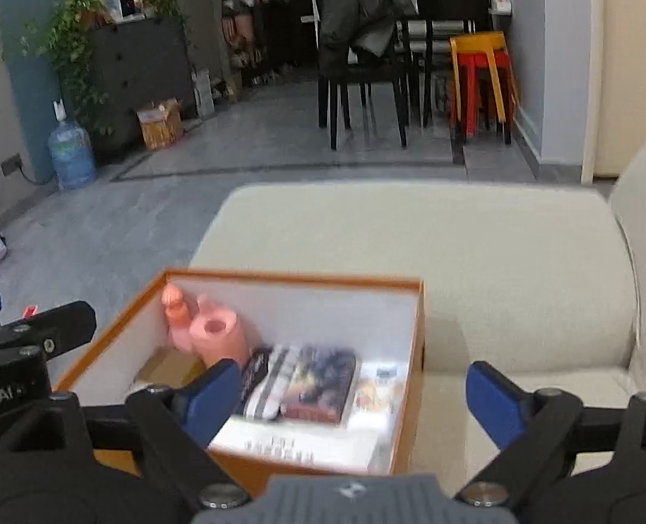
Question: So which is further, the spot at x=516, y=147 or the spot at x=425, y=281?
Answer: The spot at x=516, y=147.

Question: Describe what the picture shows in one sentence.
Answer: A robot gripper with blue pads is in front of an open box of assorted items beside a cream sofa, with chairs, stools and a water bottle on the grey floor behind.

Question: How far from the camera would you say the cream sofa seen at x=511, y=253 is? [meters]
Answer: It's about 0.48 meters away.

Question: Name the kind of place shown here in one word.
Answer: Indoors

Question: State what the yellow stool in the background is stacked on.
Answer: The yellow stool is stacked on a red stool.

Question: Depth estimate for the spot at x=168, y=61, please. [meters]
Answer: It's 3.12 meters away.

